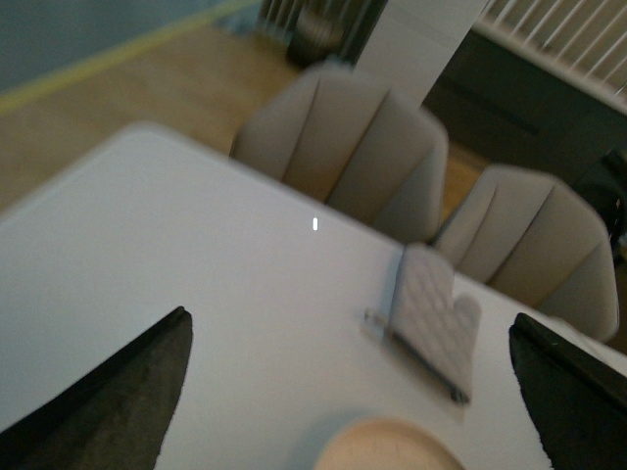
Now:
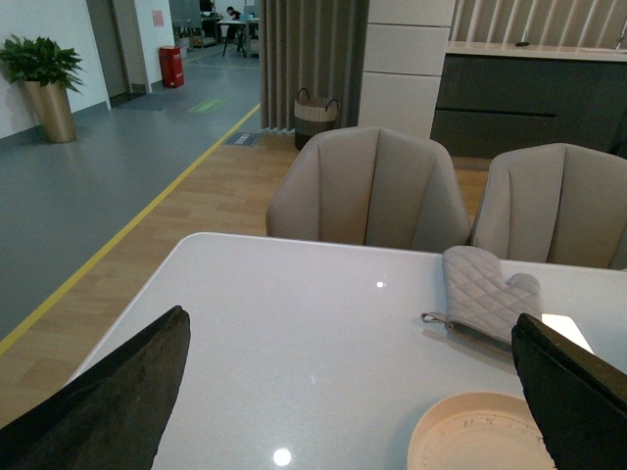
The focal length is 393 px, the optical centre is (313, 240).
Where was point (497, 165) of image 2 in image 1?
[488, 176]
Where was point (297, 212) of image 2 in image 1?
[270, 146]
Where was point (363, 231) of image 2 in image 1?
[331, 188]
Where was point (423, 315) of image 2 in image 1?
[366, 311]
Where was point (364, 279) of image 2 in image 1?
[319, 250]
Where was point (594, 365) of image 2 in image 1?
on the gripper
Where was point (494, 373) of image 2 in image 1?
[413, 394]
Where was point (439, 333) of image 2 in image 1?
[375, 335]
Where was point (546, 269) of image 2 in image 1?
[491, 298]
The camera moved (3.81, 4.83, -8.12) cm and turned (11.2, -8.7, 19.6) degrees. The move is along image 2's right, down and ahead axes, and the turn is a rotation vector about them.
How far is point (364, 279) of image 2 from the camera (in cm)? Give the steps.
Same point in image 1: (319, 250)
Lens distortion: small
With the camera's turn undone = (319, 250) rotated by (-11.2, 8.7, -19.6) degrees = (396, 314)
Parallax in y = 314 - 279 = 35 px
Pixels from centre = 314 - 240 = 74 px
Depth = (focal length * move down - pixels from centre * move ahead) / parallax = (393 * 4.83 - 74 * (-8.12)) / 35 = (1898.19 - (-600.88)) / 35 = 2499.07 / 35 = 71.4 cm
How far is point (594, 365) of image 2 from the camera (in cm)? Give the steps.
Same point in image 1: it moves with the camera, so can't triangulate
Estimated depth: about 7.9 cm
